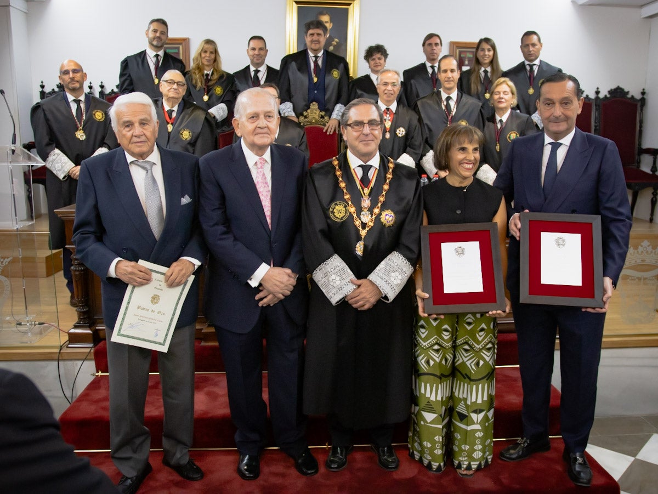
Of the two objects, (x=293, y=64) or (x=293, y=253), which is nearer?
(x=293, y=253)

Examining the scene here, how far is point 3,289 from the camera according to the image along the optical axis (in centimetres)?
343

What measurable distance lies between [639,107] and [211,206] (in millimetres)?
6954

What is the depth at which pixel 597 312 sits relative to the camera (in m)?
2.34

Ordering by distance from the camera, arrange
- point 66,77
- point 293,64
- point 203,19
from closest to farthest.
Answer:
1. point 66,77
2. point 293,64
3. point 203,19

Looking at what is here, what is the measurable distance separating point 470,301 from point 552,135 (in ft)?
2.65

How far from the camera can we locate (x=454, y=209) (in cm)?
228

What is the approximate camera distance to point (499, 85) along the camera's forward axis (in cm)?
450

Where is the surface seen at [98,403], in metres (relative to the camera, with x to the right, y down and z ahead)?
(-1.16, 0.79, 2.84)

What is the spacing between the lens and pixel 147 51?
17.5ft

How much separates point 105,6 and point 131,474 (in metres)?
6.15

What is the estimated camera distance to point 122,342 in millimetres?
2158

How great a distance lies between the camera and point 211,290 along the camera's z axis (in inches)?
92.9

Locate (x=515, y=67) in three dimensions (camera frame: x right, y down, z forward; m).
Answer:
(1.97, -1.90, 5.93)

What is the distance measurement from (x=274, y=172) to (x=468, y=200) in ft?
2.61

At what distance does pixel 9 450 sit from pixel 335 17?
682 centimetres

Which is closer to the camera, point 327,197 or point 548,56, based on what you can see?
point 327,197

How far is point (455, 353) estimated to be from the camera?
7.76 feet

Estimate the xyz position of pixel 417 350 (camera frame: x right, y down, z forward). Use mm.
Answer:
(373, 437, 2363)

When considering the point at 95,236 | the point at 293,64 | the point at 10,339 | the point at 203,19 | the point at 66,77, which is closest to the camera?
the point at 95,236

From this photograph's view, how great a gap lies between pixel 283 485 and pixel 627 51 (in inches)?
291

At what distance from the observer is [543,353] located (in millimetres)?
2484

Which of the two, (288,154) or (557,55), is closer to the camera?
(288,154)
